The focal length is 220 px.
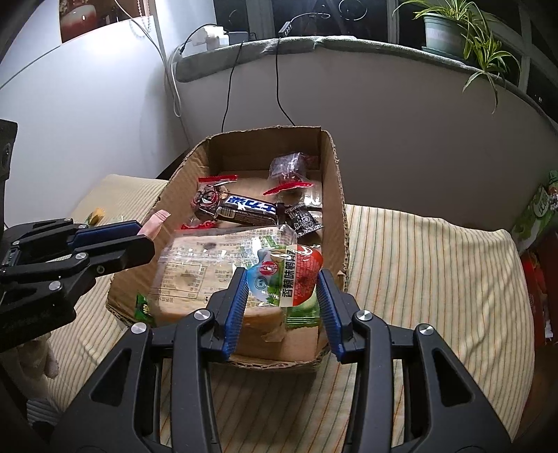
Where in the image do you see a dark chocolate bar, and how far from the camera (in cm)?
(249, 209), 21.5 cm

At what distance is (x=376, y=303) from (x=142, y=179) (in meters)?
0.421

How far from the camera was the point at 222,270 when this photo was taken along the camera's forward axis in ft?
0.521

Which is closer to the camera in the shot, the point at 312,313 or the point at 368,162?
the point at 312,313

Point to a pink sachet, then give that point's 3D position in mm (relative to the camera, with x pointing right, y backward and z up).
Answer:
[155, 223], at (-80, -124, -2)

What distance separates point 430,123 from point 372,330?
50.2 centimetres

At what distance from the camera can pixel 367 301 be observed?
0.166 metres

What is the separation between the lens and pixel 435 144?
0.392m

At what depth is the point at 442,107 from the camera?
32.3 centimetres

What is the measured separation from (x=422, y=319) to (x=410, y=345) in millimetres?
118

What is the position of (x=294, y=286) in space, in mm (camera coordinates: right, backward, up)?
(8, -109, -35)

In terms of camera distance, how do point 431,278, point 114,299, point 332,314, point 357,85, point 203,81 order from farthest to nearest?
point 203,81
point 357,85
point 431,278
point 114,299
point 332,314

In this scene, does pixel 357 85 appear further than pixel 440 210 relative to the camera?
No

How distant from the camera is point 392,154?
0.466 m

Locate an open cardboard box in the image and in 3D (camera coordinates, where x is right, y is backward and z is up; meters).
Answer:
[335,167], at (0.052, -0.194, 0.050)

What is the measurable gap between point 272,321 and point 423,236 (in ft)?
0.602

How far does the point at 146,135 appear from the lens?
51.8cm

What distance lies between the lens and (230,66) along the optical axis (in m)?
0.433

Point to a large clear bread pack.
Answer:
[195,265]

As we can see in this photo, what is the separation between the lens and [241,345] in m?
0.148

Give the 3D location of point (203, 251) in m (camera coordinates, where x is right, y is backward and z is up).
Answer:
(-0.065, -0.175, -0.026)
